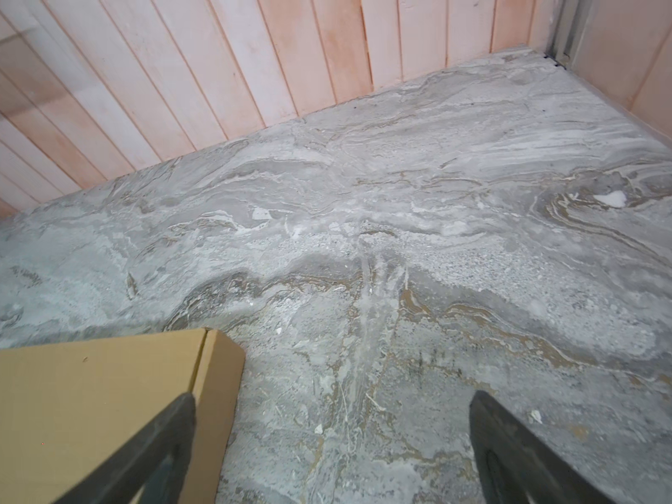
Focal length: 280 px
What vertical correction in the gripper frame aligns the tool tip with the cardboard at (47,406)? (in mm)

Go 121 mm down.

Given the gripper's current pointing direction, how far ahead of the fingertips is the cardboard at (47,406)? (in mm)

88 mm ahead.

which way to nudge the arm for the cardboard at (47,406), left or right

Hmm, left.

